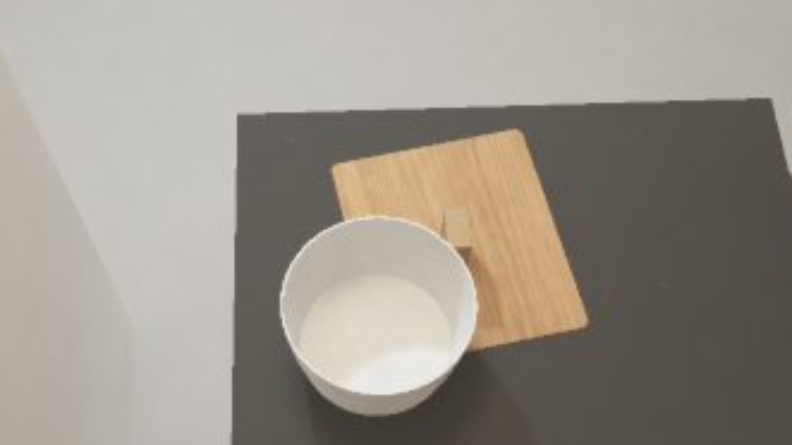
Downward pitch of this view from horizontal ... 61 deg
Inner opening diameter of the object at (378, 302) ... 0.195 m
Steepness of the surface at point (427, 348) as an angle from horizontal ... 0 deg
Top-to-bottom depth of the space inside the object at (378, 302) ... 0.104 m
